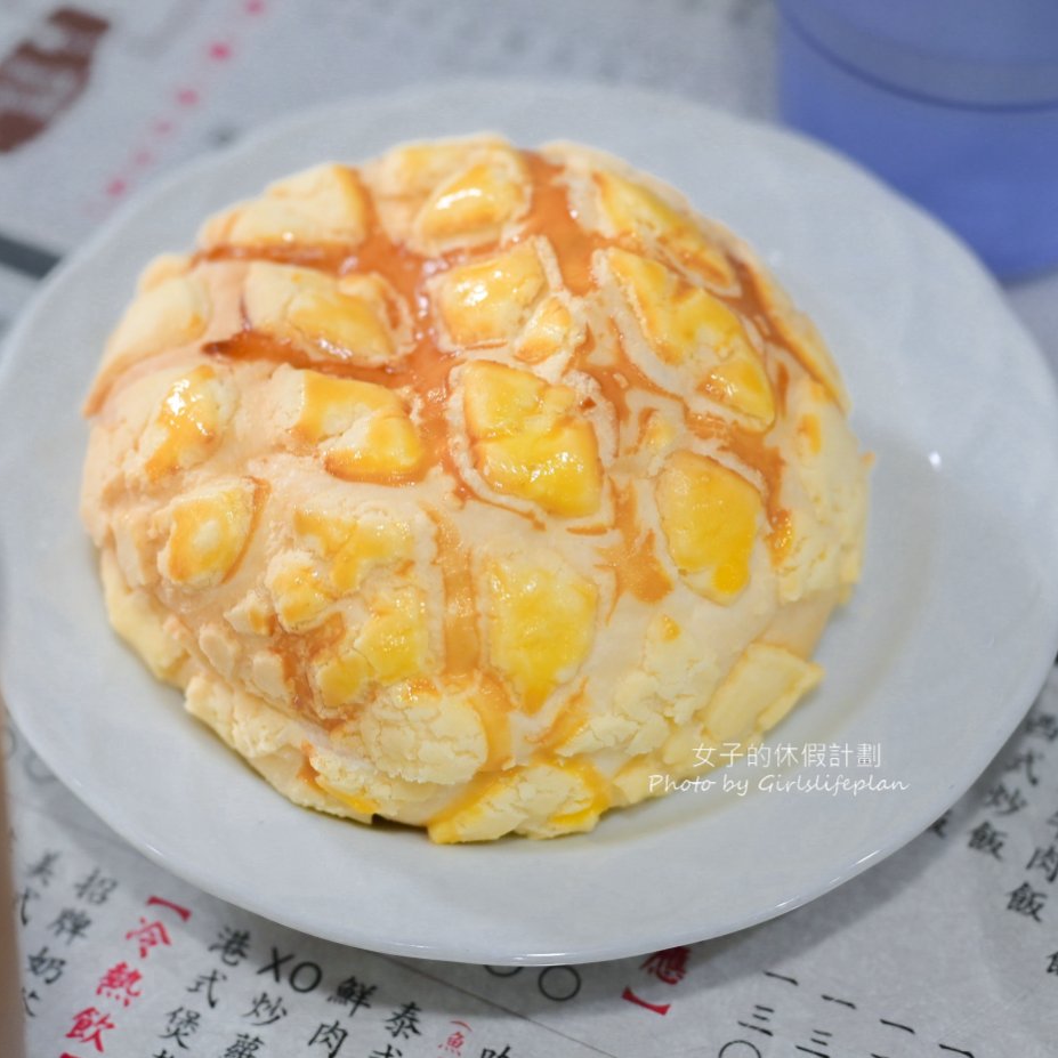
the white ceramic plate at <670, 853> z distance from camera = 0.346 metres
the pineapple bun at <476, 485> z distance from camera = 0.342 metres
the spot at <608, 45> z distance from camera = 0.501 metres
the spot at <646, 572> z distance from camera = 0.345 metres
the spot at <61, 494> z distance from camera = 0.387 metres
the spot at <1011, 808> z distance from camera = 0.382 metres
